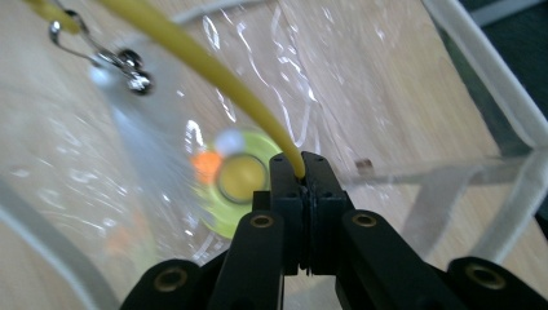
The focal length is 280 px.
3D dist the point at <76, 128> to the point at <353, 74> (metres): 0.304
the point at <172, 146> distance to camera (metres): 0.291
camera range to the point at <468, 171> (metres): 0.142
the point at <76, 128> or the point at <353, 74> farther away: point at <353, 74>
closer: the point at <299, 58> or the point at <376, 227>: point at <376, 227>
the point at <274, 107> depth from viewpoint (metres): 0.312
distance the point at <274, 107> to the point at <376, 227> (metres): 0.253
